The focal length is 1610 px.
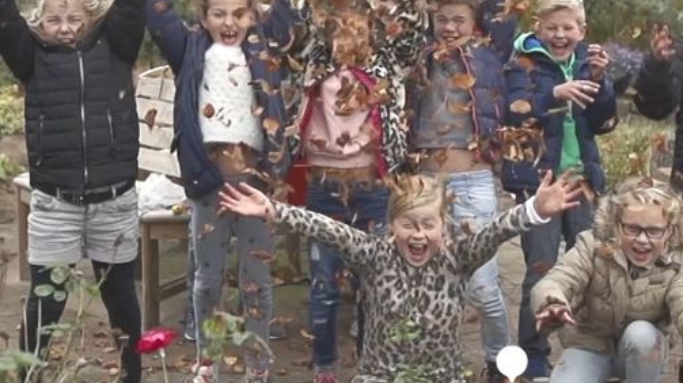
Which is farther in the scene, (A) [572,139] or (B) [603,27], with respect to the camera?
(B) [603,27]

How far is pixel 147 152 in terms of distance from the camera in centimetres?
760

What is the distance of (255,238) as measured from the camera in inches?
219

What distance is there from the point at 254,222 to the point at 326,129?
0.40m

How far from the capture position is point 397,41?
556cm

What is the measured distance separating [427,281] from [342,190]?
84cm

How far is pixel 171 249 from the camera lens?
8.06m

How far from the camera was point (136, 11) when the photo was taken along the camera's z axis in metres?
5.24

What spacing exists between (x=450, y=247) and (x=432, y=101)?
98cm

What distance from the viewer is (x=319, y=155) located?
561 cm

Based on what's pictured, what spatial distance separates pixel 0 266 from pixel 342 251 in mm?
1347

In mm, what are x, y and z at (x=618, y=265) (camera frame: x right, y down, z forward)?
(868, 232, 5039)

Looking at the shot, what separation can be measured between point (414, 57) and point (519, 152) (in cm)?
51

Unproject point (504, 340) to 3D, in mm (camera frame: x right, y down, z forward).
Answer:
(572, 520, 5665)

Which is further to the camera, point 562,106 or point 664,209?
point 562,106

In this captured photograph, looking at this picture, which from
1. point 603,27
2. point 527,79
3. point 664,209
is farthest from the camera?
point 603,27

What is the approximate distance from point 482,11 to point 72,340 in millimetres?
2532

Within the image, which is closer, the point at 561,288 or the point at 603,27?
the point at 561,288

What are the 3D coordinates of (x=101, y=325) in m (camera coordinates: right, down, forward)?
(-1.00, 0.55, 6.79)

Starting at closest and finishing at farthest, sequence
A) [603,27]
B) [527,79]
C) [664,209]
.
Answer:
[664,209] → [527,79] → [603,27]

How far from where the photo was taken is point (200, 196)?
5.55 metres

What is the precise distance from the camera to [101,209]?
209 inches

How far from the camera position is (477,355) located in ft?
21.2
